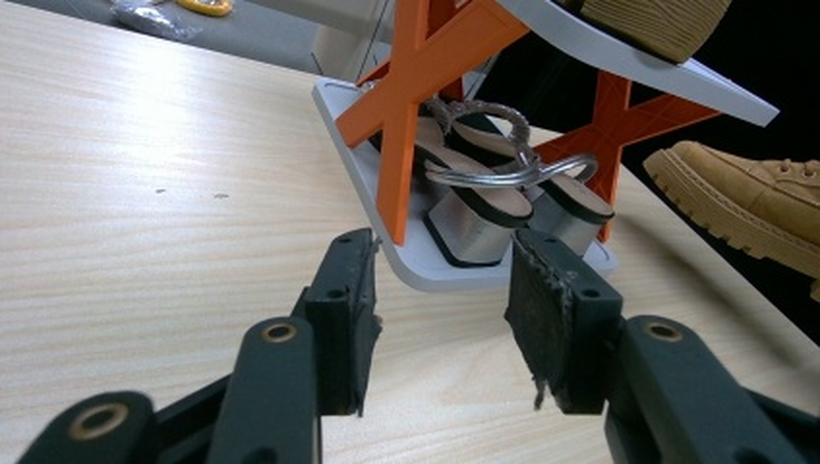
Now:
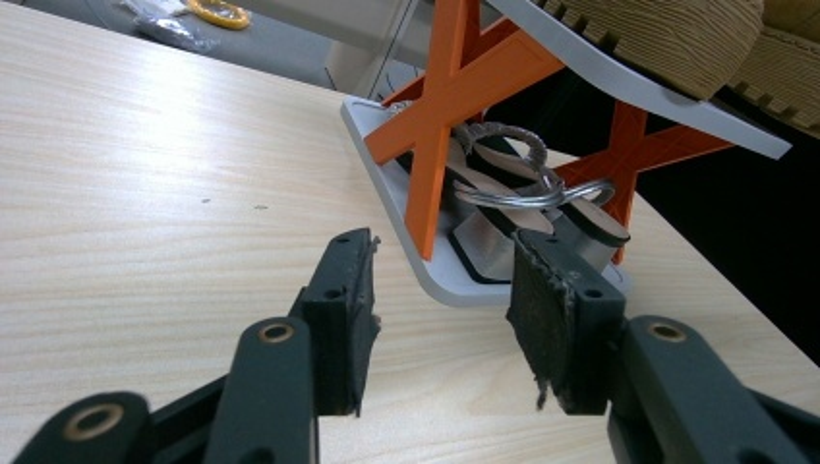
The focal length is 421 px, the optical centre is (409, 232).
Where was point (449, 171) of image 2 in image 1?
[422, 150]
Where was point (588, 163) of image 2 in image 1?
[572, 138]
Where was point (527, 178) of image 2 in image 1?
[506, 156]
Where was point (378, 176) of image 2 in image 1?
[349, 159]
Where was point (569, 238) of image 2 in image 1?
[551, 219]
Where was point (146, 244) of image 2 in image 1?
[89, 238]
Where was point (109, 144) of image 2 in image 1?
[52, 133]
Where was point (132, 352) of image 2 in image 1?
[68, 355]
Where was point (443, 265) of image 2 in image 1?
[417, 250]
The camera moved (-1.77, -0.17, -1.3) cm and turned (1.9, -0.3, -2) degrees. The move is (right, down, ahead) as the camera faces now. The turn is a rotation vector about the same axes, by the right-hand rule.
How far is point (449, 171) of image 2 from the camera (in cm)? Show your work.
Match in image 1: (422, 150)
Lens distortion: small
Corrected for the turn = (422, 150) rotated by (-1.9, 0.3, 2) degrees = (427, 165)
Shift in x = 427 - 449 = -22 px
Pixels from centre = 427 - 409 = 18 px
Depth = (focal length * move right - pixels from centre * move ahead) / shift = (421 * (-1.77) - 18 * (-1.3)) / (-22) = (-745.17 - (-23.4)) / (-22) = -721.77 / (-22) = 32.8 cm
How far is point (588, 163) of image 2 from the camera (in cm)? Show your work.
Match in image 1: (572, 138)
Lens distortion: small
Corrected for the turn = (572, 138) rotated by (-1.9, 0.3, 2) degrees = (576, 158)
Shift in x = 576 - 588 = -12 px
Pixels from centre = 576 - 409 = 167 px
Depth = (focal length * move right - pixels from centre * move ahead) / shift = (421 * (-1.77) - 167 * (-1.3)) / (-12) = (-745.17 - (-217.1)) / (-12) = -528.07 / (-12) = 44.0 cm
